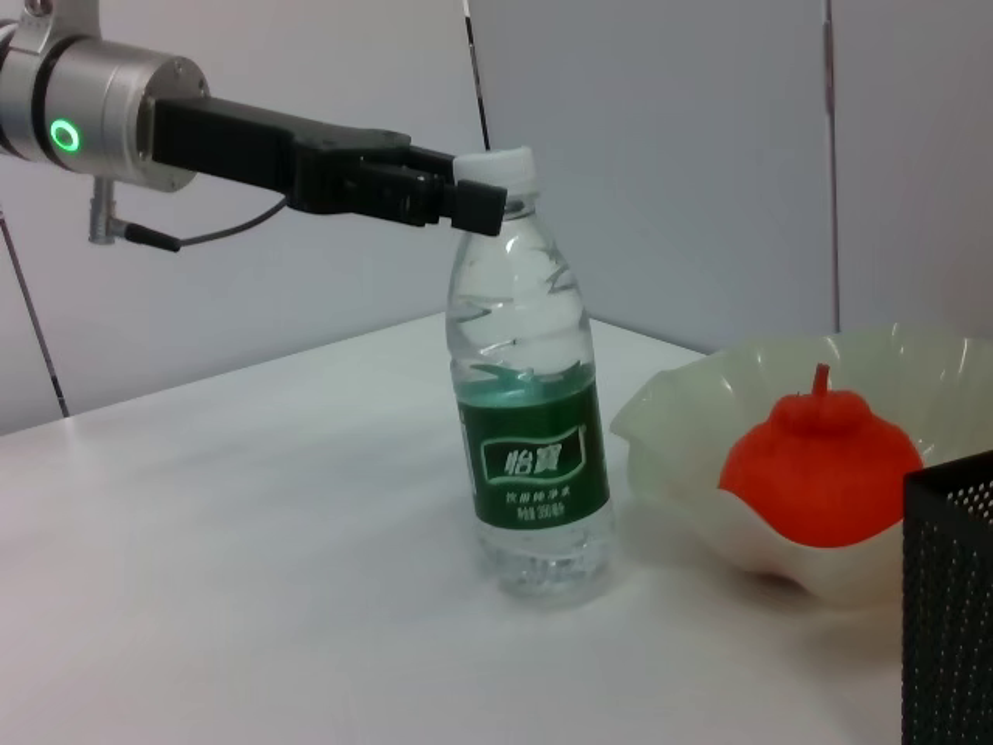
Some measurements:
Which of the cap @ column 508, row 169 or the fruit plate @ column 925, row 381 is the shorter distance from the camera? the cap
